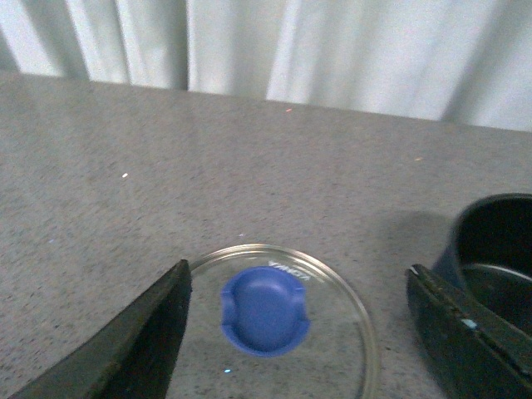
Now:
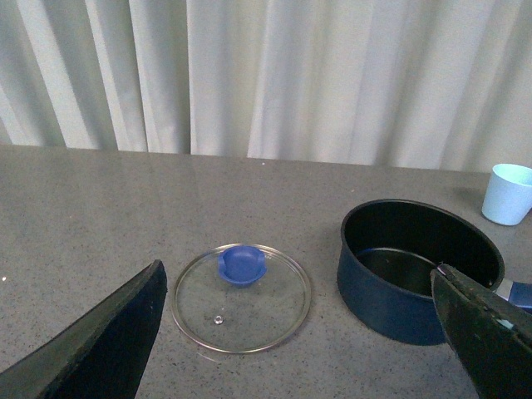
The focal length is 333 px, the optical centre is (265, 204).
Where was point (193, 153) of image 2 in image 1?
[191, 89]
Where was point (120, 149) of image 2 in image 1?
[92, 78]
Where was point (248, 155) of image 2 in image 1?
[268, 97]
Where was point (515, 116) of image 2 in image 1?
out of view
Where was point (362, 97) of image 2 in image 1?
[447, 16]
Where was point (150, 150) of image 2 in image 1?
[132, 81]
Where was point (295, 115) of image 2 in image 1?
[339, 41]
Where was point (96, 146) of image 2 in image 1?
[59, 73]
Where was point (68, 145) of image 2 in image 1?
[22, 70]
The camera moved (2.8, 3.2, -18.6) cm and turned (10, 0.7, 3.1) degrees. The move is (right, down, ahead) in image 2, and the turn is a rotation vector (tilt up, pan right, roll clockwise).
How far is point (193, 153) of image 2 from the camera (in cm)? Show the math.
Same point in image 1: (191, 89)
Lens distortion: small
With the camera's turn undone = (191, 89) rotated by (-10, -0.7, -3.1) degrees = (186, 155)
Disparity in x = 186 - 193 = -7 px, too small to triangulate
Depth: about 74.7 cm
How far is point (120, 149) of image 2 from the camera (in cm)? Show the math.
Same point in image 1: (92, 78)
Lens distortion: small
With the camera's turn undone = (92, 78) rotated by (-10, -0.7, -3.1) degrees = (90, 149)
Disparity in x = 90 - 120 = -30 px
Pixels from centre = 90 - 265 = -175 px
Depth = (focal length * move right - pixels from centre * move ahead) / disparity = (333 * 2.8 - (-175) * (-18.6)) / (-30) = (932.4 - 3255) / (-30) = -2322.6 / (-30) = 77.4 cm
